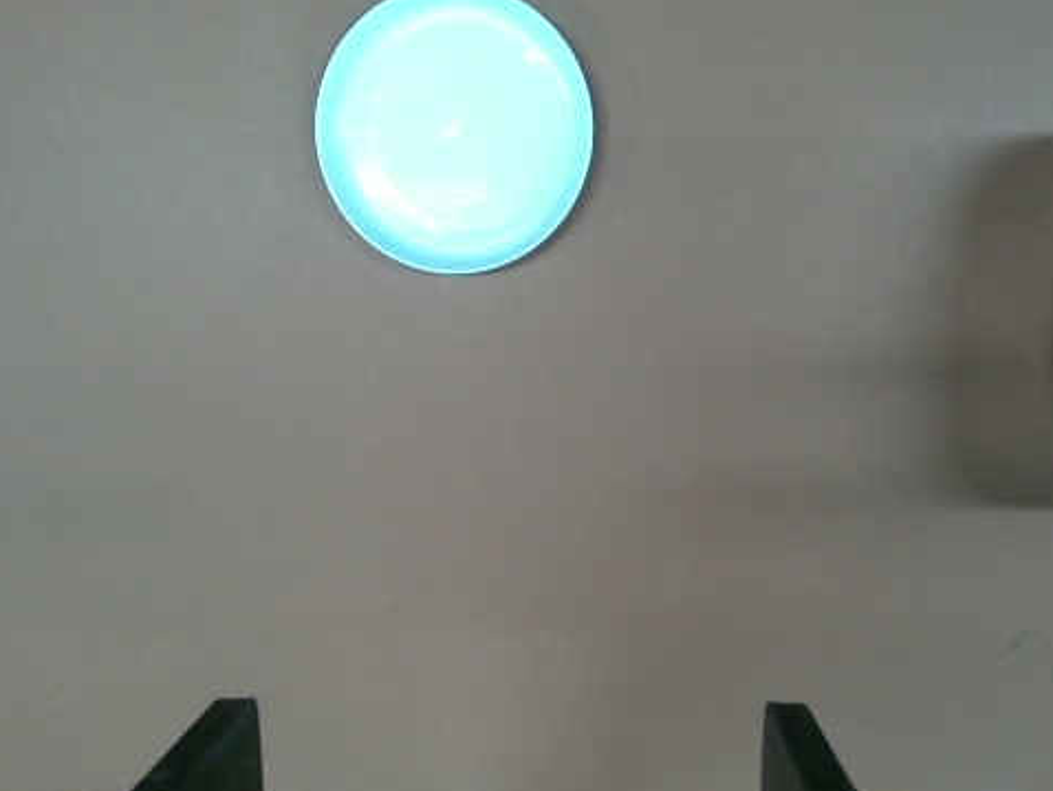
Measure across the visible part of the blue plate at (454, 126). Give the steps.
True size ≈ 18.6 cm
Edges: (316, 128), (593, 128)
Size in pixels = 593 - 316 = 277 px
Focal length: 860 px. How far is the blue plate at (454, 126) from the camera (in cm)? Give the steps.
Depth = focal length × true size / size in pixels = 860 × 18.6 / 277 = 57.7 cm
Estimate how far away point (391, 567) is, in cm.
64.3
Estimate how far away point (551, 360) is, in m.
0.607
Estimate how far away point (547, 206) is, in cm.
57.7
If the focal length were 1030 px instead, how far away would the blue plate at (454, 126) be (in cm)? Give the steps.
Depth = focal length × true size / size in pixels = 1030 × 18.6 / 277 = 69.2 cm
